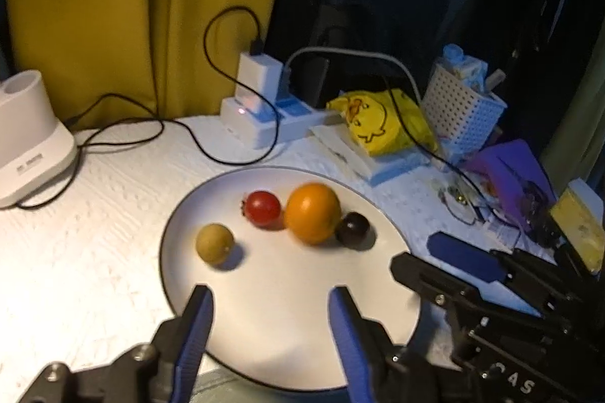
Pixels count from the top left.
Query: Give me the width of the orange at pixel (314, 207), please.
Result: 3.8cm
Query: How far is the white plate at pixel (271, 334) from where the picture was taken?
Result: 18.1cm
